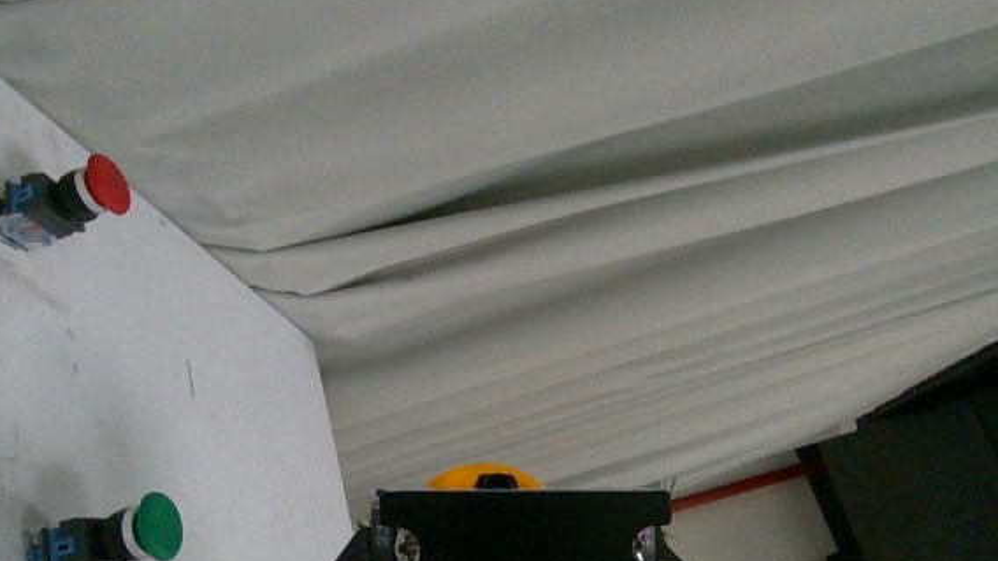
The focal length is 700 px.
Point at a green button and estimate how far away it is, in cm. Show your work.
Pixel: (157, 526)
Edges: (158, 493), (158, 560)
Size in the image = 560 - 493 = 67 px
True size ≈ 3.5 cm
Distance = focal length × true size / size in the image = 700 × 3.5 / 67 = 36.6 cm
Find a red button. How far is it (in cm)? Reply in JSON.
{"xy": [106, 180], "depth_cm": 42.7}
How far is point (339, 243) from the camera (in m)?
0.74
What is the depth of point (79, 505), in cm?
43.1
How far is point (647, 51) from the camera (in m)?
0.55
